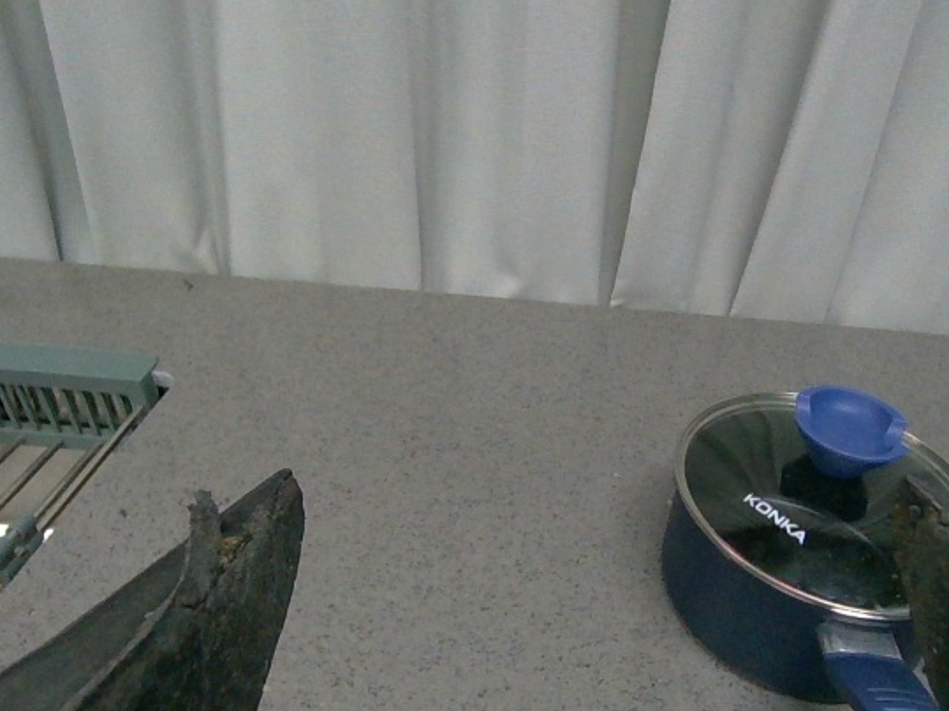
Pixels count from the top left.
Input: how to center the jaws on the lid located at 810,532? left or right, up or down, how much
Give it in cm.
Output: 13.5 centimetres to the right and 18.3 centimetres down
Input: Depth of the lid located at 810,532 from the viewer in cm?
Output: Around 35.5 centimetres
